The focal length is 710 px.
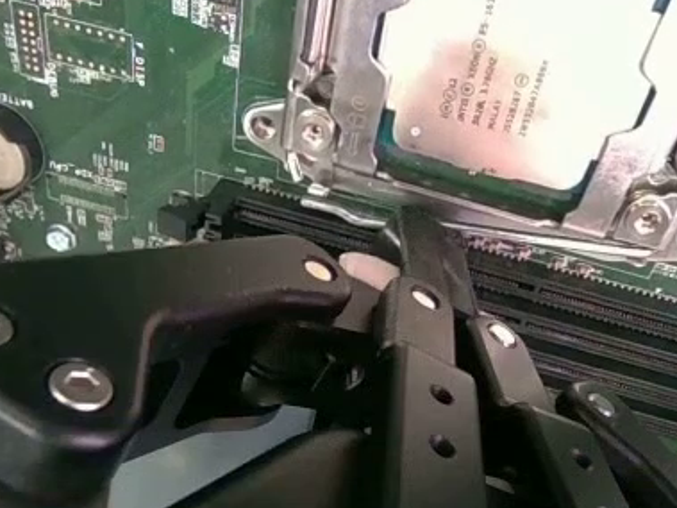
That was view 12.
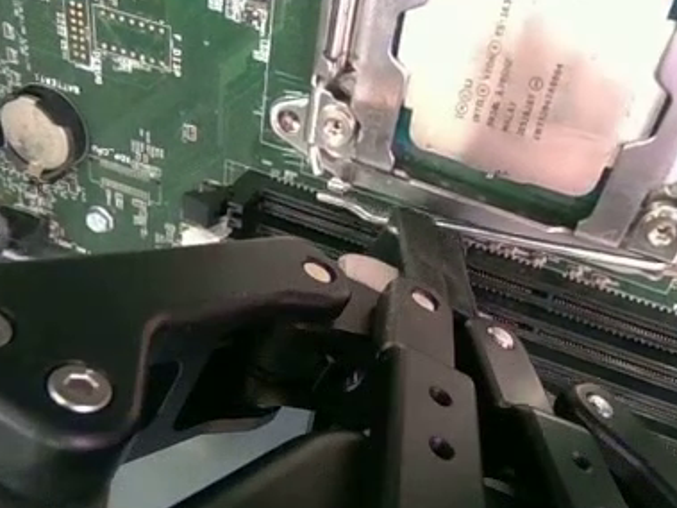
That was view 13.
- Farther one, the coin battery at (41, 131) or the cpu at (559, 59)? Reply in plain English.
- That would be the coin battery.
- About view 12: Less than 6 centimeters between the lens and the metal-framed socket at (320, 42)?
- No
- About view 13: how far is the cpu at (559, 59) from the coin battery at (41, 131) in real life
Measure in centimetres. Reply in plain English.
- Around 12.8 centimeters, point to point.
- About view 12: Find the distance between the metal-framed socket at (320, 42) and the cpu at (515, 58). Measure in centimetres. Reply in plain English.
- About 3.7 centimeters apart.
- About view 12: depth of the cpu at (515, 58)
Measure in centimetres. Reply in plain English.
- It's roughly 12.8 centimeters from the lens.
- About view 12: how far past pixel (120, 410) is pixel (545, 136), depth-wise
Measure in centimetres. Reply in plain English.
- About 6.2 centimeters.
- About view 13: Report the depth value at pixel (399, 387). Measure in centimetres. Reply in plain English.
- Looks like 9.2 centimeters.
